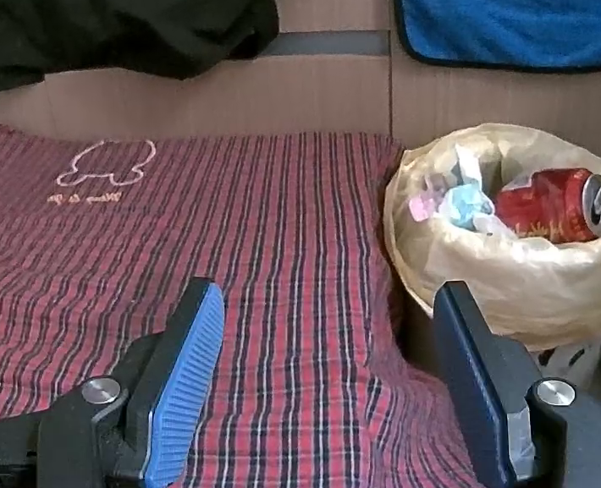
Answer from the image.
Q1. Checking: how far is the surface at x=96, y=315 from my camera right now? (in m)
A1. approx. 0.36 m

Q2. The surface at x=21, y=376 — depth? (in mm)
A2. approx. 310 mm

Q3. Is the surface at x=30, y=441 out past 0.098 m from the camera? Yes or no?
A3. no

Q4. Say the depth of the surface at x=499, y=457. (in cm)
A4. approx. 7 cm

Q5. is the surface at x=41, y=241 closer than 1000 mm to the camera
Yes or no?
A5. yes

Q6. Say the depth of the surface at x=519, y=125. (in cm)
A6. approx. 55 cm

